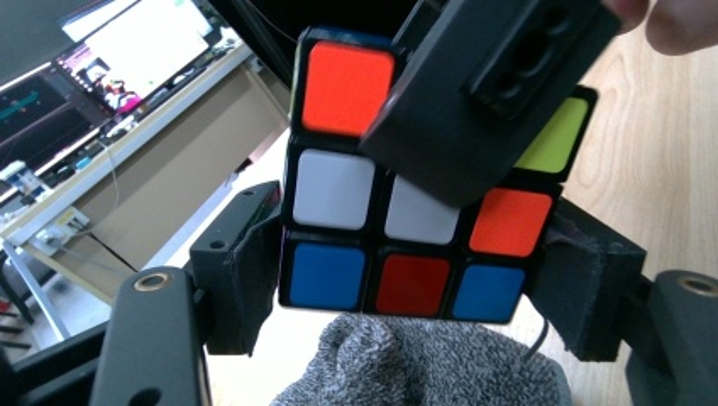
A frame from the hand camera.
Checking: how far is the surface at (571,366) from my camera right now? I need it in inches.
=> 6.2 inches.
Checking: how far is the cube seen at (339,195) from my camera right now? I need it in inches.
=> 3.2 inches.
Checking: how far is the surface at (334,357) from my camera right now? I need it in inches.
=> 7.9 inches.
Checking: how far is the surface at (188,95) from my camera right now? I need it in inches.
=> 63.9 inches.
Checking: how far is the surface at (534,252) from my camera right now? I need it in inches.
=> 3.4 inches.
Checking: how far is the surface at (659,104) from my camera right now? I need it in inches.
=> 9.4 inches.
